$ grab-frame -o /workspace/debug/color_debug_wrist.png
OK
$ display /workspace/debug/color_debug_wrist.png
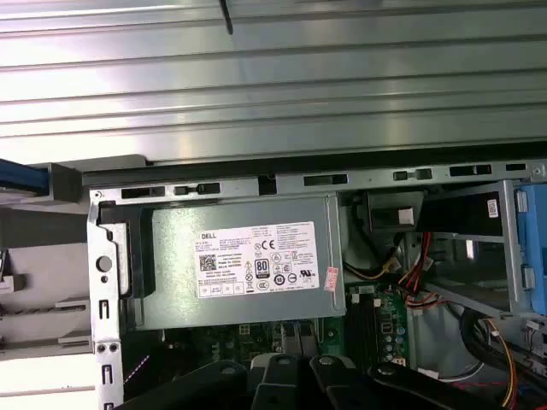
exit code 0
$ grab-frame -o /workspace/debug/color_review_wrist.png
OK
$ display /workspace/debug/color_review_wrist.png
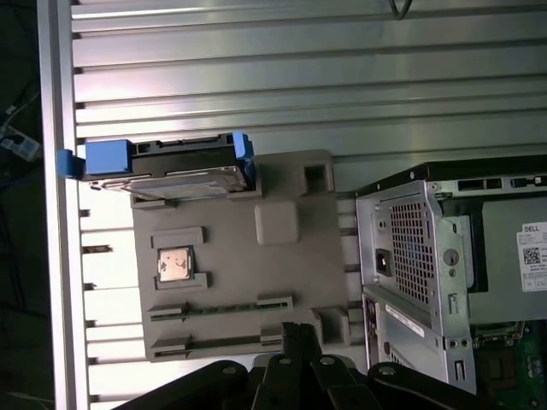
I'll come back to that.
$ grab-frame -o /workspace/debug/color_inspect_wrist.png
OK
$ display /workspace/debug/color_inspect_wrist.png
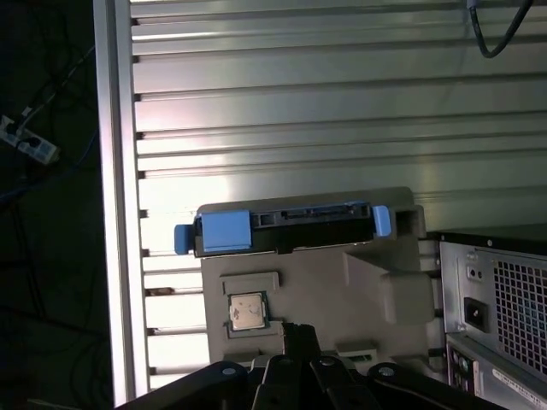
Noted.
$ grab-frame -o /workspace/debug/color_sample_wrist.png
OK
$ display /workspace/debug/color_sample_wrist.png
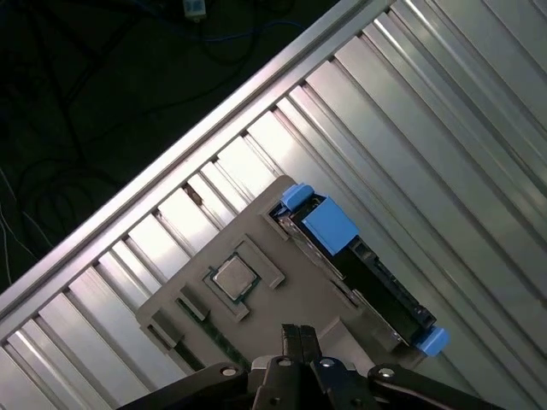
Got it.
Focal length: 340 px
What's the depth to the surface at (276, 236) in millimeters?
The surface at (276, 236) has a depth from the camera of 335 mm.
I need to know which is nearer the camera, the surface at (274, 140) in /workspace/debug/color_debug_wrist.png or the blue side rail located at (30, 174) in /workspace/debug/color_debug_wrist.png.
Between the surface at (274, 140) in /workspace/debug/color_debug_wrist.png and the blue side rail located at (30, 174) in /workspace/debug/color_debug_wrist.png, the lens is nearest to the blue side rail located at (30, 174) in /workspace/debug/color_debug_wrist.png.
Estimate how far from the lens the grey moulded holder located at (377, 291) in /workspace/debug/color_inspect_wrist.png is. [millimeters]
The photo places the grey moulded holder located at (377, 291) in /workspace/debug/color_inspect_wrist.png at a depth of 216 mm.
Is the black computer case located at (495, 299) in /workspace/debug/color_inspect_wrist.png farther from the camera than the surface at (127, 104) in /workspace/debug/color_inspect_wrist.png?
No
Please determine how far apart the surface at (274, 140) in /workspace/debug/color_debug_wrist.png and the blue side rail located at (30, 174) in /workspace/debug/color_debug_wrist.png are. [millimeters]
Straight-line distance, the surface at (274, 140) in /workspace/debug/color_debug_wrist.png to the blue side rail located at (30, 174) in /workspace/debug/color_debug_wrist.png: 242 mm.
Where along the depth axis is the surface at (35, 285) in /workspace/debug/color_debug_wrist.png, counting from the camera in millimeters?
The estimated depth of the surface at (35, 285) in /workspace/debug/color_debug_wrist.png from the camera is 363 mm.
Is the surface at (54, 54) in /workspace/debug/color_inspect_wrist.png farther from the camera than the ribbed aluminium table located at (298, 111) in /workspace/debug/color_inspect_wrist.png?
Yes
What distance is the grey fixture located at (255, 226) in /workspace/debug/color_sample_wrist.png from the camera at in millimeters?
Seen from the camera, the grey fixture located at (255, 226) in /workspace/debug/color_sample_wrist.png lies at a depth of 336 mm.
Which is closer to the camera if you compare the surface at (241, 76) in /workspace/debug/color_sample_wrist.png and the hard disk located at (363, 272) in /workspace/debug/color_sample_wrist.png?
Comparing the surface at (241, 76) in /workspace/debug/color_sample_wrist.png and the hard disk located at (363, 272) in /workspace/debug/color_sample_wrist.png, the smaller distance from the camera belongs to the hard disk located at (363, 272) in /workspace/debug/color_sample_wrist.png.
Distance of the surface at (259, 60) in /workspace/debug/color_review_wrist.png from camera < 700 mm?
Yes
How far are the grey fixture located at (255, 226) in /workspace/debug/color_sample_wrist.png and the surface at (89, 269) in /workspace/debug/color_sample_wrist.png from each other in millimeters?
The grey fixture located at (255, 226) in /workspace/debug/color_sample_wrist.png and the surface at (89, 269) in /workspace/debug/color_sample_wrist.png are 175 mm apart.
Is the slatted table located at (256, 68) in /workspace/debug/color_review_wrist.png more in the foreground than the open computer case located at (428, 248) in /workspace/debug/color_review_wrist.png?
No
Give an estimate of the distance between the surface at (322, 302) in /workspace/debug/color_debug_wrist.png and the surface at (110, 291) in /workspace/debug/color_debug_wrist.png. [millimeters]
The distance from the surface at (322, 302) in /workspace/debug/color_debug_wrist.png to the surface at (110, 291) in /workspace/debug/color_debug_wrist.png is 130 mm.
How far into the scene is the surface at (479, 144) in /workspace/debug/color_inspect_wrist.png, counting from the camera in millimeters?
The surface at (479, 144) in /workspace/debug/color_inspect_wrist.png has a depth from the camera of 349 mm.
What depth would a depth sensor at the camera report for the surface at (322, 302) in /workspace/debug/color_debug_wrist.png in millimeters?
From where the picture was taken, the surface at (322, 302) in /workspace/debug/color_debug_wrist.png is about 214 mm away.
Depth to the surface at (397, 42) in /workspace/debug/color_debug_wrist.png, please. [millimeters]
The depth of the surface at (397, 42) in /workspace/debug/color_debug_wrist.png is 386 mm.
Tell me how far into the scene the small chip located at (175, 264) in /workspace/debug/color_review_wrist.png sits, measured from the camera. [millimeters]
From where the picture was taken, the small chip located at (175, 264) in /workspace/debug/color_review_wrist.png is about 349 mm away.
